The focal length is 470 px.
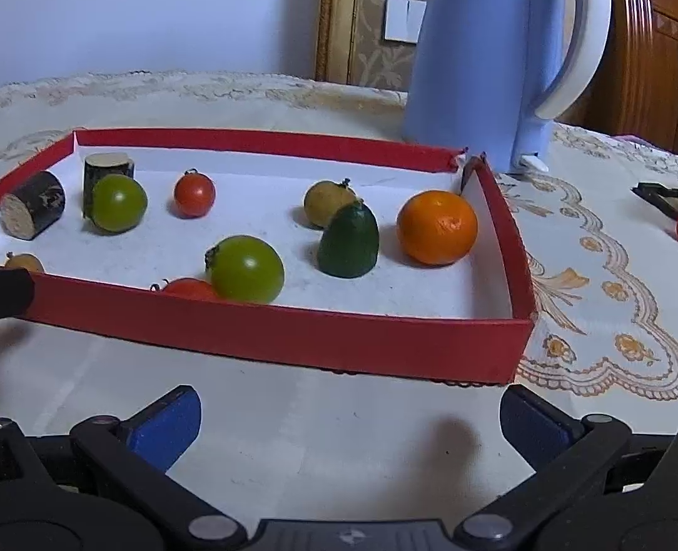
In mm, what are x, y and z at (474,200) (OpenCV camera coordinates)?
(90, -50, 300)

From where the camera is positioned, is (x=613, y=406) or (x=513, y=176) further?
(x=513, y=176)

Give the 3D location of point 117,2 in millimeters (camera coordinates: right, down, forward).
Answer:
(-506, -619, 842)

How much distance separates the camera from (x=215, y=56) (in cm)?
94.1

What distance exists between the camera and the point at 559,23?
333 mm

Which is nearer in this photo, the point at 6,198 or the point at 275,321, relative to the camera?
the point at 275,321

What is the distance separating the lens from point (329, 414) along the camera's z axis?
170mm

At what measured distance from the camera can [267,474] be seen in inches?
5.76

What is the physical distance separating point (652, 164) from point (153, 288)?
24.35 inches

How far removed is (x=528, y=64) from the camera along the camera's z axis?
0.35 meters

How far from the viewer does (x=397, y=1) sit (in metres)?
0.81

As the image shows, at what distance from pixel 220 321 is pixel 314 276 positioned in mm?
79

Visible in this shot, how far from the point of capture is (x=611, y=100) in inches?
34.07

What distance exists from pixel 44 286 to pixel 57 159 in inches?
7.61

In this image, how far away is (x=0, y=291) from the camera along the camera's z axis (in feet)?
0.46

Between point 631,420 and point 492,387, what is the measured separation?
0.223 feet

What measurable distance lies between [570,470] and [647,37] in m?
1.12

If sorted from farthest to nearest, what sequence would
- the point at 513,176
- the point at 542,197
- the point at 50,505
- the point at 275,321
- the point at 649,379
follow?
the point at 513,176 > the point at 542,197 > the point at 649,379 > the point at 275,321 > the point at 50,505

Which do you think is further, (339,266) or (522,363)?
(339,266)

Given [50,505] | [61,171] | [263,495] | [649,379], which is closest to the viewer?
[50,505]

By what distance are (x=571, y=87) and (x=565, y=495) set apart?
1.166 feet

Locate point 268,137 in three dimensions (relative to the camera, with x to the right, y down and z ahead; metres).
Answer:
(-0.052, -0.100, 0.330)

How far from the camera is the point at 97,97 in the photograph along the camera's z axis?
1.814ft
